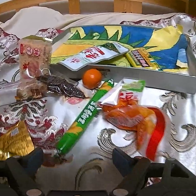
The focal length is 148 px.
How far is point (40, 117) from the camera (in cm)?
21.4
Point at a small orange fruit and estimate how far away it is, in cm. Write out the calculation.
Location: (92, 78)
Edges: (87, 88), (96, 69)
Size in pixels = √((96 − 87)² + (88 − 69)²) = 21 px
Actual size ≈ 3.4 cm
Depth = focal length × actual size ÷ size in pixels = 148 × 3.4 ÷ 21 = 24.0 cm
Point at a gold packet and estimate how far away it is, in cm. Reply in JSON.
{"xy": [12, 142], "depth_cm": 19.0}
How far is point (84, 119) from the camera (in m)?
0.191
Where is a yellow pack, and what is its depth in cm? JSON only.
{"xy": [139, 57], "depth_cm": 26.3}
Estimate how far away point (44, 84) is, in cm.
22.7
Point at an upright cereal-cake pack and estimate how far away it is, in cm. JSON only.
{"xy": [34, 57], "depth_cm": 25.3}
